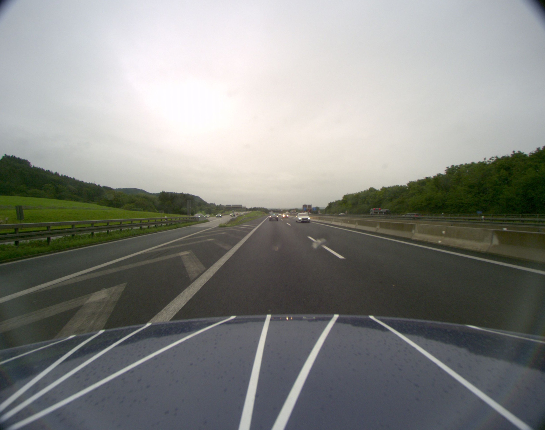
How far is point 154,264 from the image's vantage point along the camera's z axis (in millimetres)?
6803

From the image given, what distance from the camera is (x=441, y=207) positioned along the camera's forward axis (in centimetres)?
5291

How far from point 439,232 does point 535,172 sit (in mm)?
45726

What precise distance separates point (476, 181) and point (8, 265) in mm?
68928

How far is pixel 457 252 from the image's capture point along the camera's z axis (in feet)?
24.9

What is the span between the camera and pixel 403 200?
234 feet

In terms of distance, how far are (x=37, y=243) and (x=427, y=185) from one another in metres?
83.6

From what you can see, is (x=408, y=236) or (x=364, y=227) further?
(x=364, y=227)

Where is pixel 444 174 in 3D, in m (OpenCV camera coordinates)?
(47.87, -11.47, 56.70)

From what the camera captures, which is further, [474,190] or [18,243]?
[474,190]

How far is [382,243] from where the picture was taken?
33.5ft

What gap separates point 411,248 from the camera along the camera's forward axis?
882 cm

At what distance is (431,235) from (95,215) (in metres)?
46.7

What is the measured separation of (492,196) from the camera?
41.9 meters

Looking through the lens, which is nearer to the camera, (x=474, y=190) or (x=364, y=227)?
(x=364, y=227)

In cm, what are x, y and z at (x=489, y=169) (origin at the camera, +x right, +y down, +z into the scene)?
(4854, -1009, 4557)

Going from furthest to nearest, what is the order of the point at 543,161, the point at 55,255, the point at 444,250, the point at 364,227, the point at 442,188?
the point at 442,188, the point at 543,161, the point at 364,227, the point at 55,255, the point at 444,250

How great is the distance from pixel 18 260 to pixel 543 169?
6007cm

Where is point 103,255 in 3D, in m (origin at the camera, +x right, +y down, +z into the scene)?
(-7.30, 1.74, 8.45)

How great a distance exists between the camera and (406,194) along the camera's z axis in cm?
7244

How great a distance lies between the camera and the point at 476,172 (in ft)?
146

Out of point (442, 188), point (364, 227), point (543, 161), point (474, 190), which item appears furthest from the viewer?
point (442, 188)

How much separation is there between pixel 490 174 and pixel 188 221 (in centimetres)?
6023
